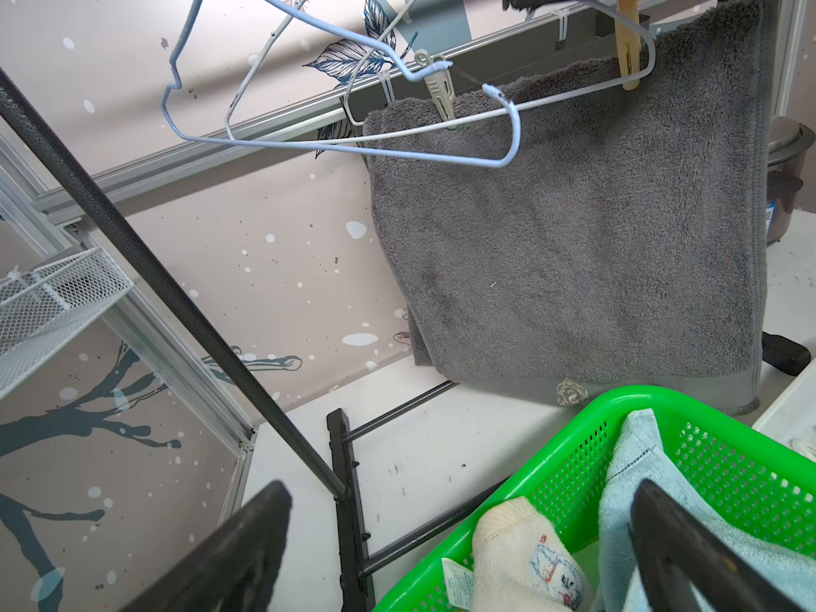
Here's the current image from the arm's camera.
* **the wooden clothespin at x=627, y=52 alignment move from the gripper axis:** 13cm right / 13cm up
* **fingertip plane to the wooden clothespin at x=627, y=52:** 25cm
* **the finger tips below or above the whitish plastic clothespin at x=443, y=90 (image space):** below
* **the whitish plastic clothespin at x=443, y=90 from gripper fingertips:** 32cm
